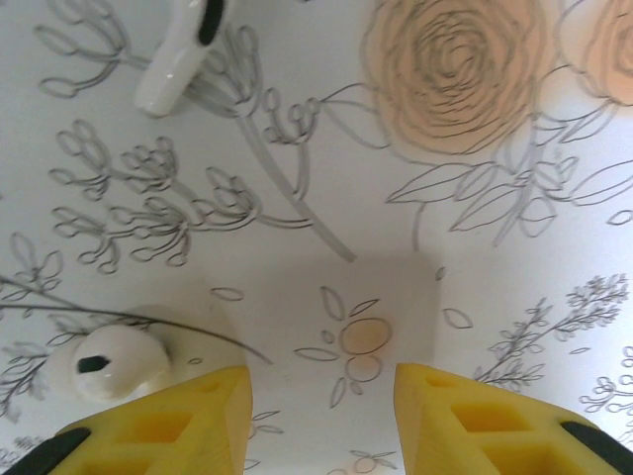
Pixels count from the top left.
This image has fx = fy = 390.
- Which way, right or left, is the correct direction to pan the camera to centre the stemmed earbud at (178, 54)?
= left
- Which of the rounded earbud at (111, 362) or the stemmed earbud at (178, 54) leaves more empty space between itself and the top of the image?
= the rounded earbud
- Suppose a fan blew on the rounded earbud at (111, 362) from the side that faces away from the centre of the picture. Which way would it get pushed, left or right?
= right
